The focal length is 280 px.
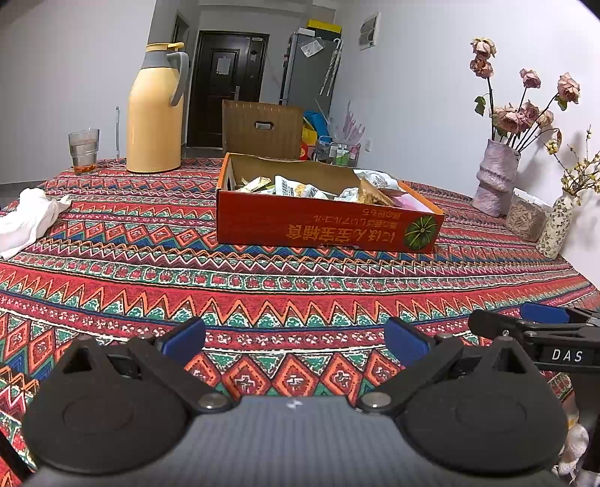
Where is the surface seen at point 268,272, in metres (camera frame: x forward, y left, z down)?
(0.306, 0.030, 0.024)

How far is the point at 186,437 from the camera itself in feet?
0.146

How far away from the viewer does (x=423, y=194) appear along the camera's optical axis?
0.762m

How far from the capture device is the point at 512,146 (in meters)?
0.627

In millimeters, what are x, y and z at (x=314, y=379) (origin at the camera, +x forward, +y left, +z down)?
(194, -14, 96)

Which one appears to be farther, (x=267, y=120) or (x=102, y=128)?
(x=102, y=128)

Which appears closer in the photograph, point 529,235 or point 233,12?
point 529,235

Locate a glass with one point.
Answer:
(83, 152)

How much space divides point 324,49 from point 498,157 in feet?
8.878

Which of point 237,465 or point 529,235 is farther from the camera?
point 529,235

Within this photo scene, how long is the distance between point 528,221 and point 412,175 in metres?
0.910

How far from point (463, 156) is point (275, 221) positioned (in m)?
1.089

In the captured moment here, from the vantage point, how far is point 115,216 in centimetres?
36.2

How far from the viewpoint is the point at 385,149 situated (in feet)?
5.654

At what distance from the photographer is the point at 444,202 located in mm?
747

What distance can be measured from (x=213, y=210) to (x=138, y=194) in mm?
162

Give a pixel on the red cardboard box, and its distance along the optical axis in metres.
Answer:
(326,228), 0.354 metres

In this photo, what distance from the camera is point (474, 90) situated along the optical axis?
891 mm

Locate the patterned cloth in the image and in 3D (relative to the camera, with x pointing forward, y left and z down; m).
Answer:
[188,277], at (0.273, 0.110, 0.028)

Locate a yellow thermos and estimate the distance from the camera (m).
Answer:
(155, 113), 0.502 m

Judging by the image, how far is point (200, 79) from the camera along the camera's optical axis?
3.898m
